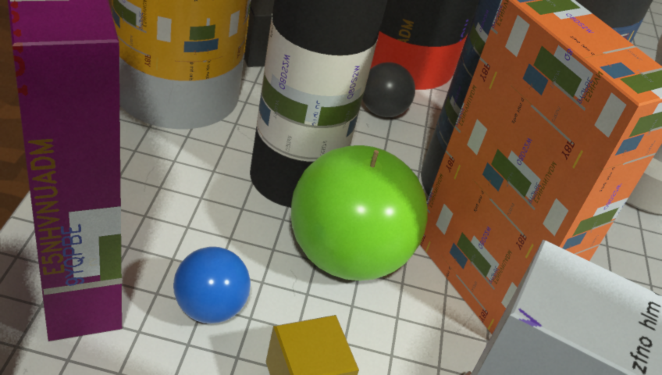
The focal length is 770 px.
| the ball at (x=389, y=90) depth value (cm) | 53.8 |
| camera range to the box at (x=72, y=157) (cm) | 30.5 |
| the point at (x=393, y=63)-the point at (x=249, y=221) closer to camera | point at (x=249, y=221) |
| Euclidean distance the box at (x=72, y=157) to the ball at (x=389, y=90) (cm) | 27.9 |
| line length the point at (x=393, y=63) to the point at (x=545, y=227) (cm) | 21.2 |
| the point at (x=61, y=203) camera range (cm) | 32.0 |
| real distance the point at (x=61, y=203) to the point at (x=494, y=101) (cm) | 21.3 |
